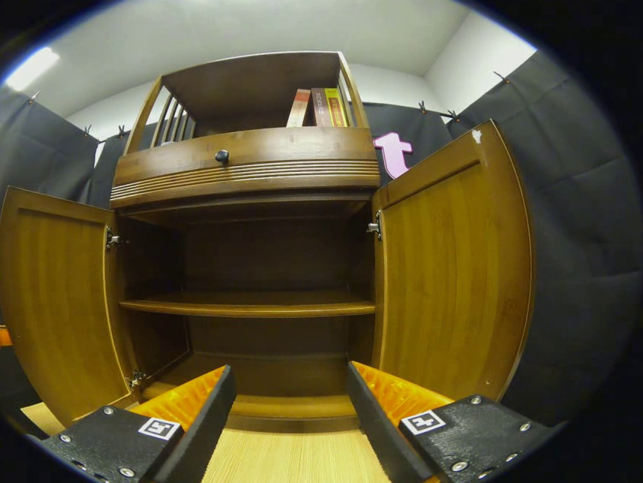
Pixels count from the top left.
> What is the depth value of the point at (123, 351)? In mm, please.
Depth: 350 mm.
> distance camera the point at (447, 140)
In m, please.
The camera is 1.140 m from the point at (447, 140).
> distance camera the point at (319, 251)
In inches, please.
32.3 in from the camera.
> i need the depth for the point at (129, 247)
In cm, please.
Roughly 44.2 cm.
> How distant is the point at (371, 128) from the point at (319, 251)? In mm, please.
Estimated: 824 mm.
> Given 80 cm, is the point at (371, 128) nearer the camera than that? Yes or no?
No
